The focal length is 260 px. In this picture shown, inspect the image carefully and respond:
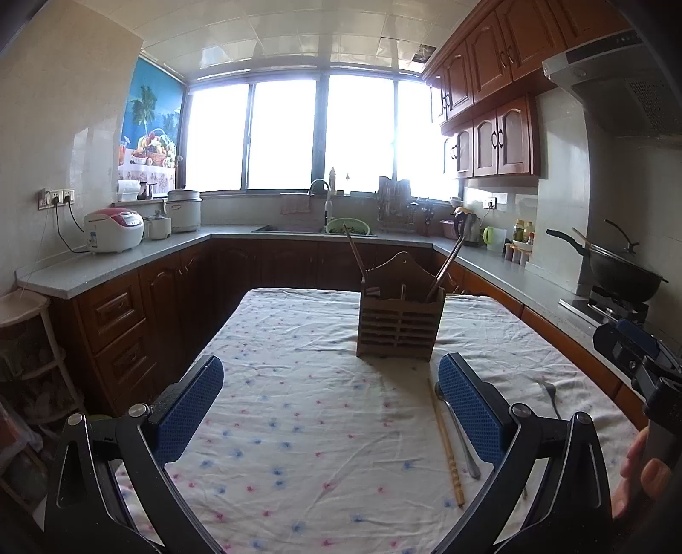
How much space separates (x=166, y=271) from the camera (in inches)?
44.36

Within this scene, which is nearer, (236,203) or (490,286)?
(490,286)

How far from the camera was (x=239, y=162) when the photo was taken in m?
2.129

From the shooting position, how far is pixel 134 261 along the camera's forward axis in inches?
34.15

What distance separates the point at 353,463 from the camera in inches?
9.54

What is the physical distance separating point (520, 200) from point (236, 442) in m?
1.810

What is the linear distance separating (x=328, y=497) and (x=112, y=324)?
0.976 metres

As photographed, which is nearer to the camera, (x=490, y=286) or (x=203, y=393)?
(x=203, y=393)

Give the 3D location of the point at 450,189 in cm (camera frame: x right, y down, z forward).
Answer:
(110.8, -81.4, 210.8)

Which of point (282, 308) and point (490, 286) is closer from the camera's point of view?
point (282, 308)

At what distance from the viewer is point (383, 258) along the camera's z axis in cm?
157.4

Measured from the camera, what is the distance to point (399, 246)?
1551mm

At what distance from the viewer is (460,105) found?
1.258 m

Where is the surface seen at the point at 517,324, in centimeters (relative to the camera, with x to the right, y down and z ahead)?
(51.3, 12.3, 57.2)

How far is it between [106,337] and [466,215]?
6.685 feet

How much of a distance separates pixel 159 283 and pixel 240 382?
97.0 centimetres

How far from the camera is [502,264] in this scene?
1082mm
